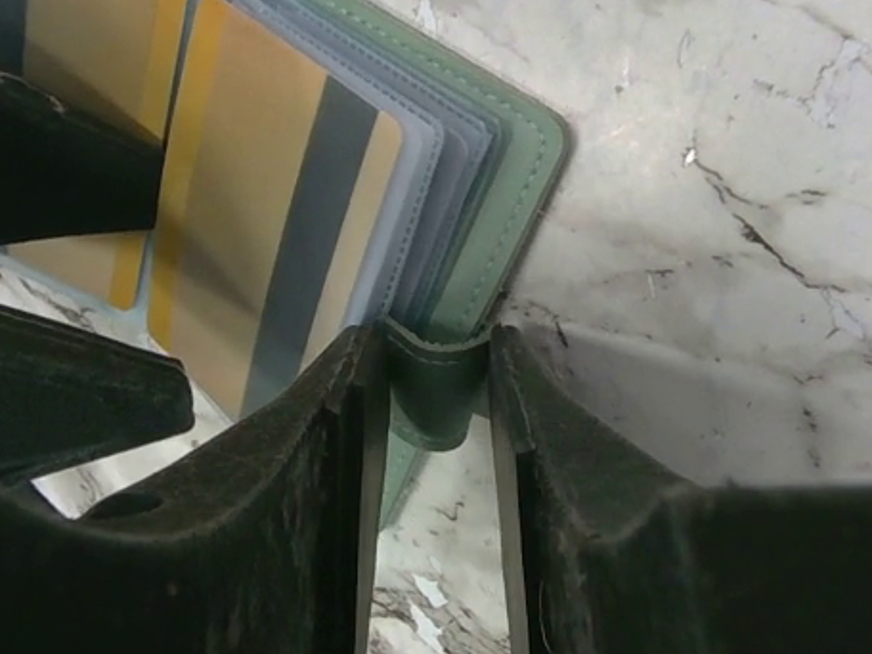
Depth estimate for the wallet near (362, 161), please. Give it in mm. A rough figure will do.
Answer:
144
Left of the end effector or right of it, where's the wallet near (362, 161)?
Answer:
left
